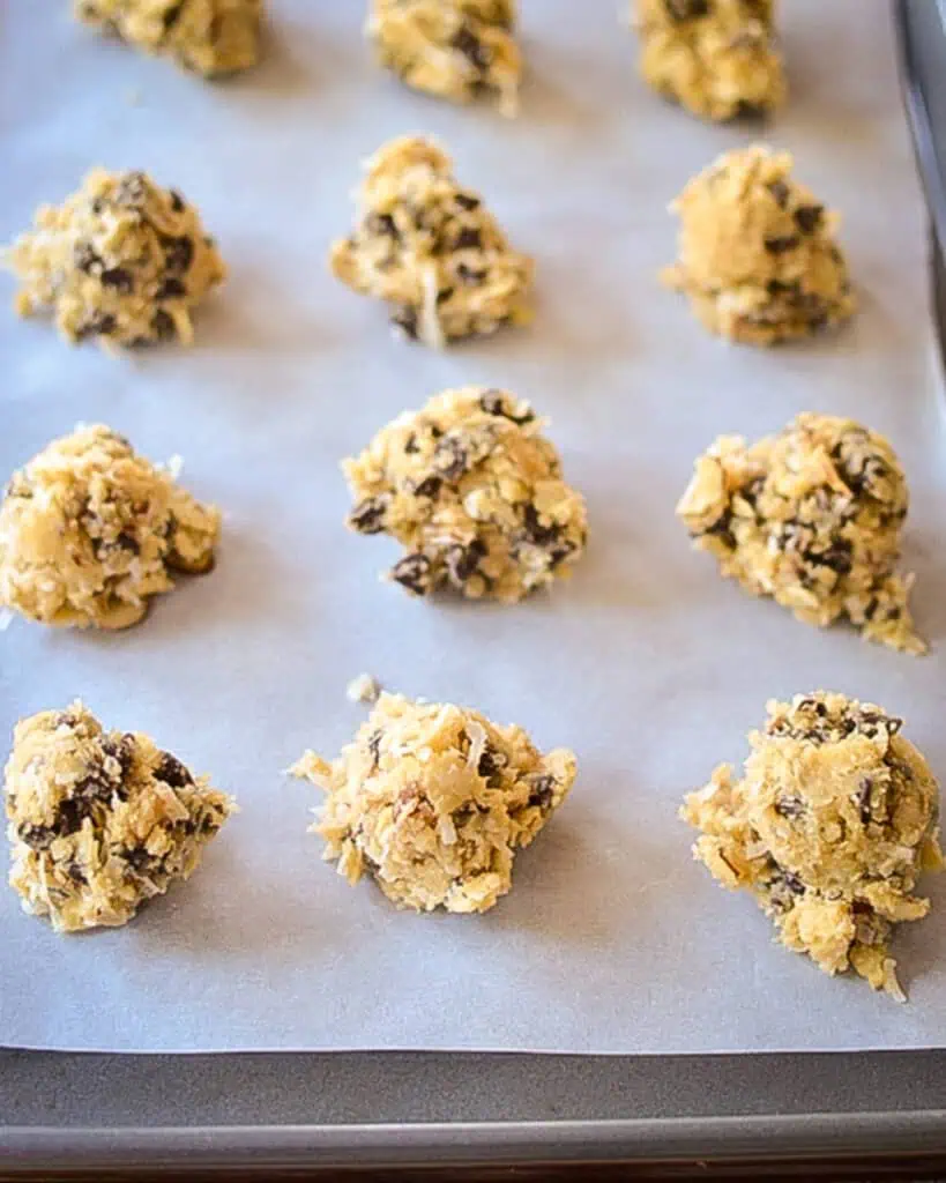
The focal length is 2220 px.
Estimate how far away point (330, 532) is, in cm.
43.5
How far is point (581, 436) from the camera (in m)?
0.45
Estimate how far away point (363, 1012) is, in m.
0.36
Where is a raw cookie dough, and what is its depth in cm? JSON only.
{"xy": [437, 803], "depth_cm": 36.7}
